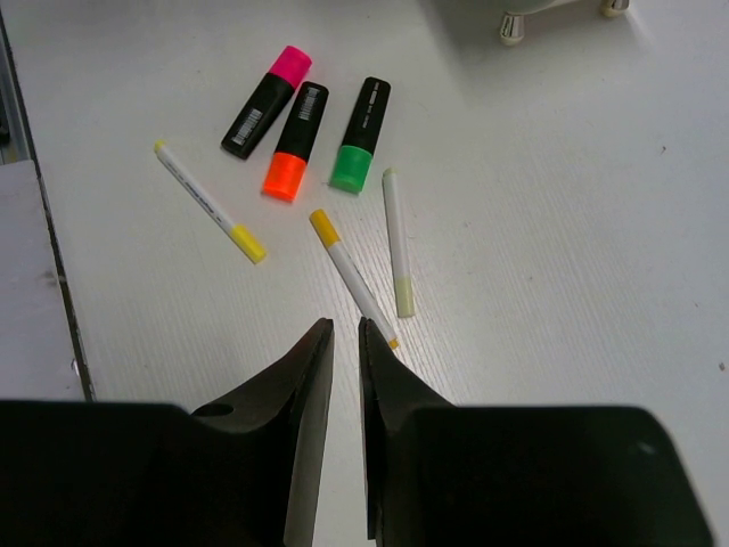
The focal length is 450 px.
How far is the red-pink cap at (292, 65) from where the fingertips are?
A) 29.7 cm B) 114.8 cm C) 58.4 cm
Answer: A
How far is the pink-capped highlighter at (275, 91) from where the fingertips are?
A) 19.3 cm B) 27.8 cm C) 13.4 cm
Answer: B
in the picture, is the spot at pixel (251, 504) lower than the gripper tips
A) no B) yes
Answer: B
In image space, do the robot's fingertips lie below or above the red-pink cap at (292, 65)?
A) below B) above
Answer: A
